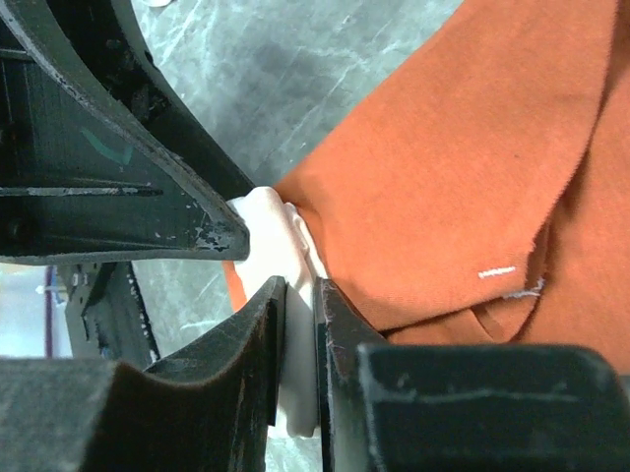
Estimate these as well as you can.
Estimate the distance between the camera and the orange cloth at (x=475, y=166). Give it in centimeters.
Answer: About 10.9 cm.
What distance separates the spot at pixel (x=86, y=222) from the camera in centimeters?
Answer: About 14.5 cm.
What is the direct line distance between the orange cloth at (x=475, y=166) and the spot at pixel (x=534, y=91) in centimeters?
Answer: About 2.1 cm.
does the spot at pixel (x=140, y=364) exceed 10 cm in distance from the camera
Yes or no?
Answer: Yes.
